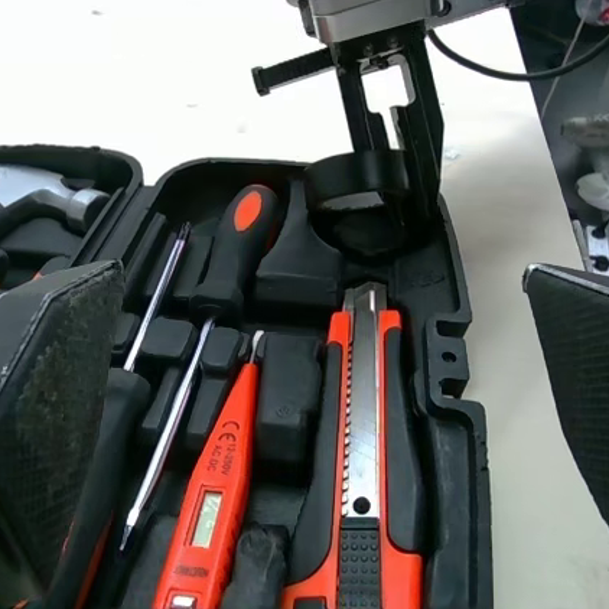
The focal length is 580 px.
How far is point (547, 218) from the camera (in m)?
0.34
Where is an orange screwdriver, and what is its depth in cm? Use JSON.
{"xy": [198, 569], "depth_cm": 15.3}
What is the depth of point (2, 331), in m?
0.07
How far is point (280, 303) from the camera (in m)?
0.23
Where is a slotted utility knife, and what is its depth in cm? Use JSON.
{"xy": [355, 563], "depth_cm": 15.4}
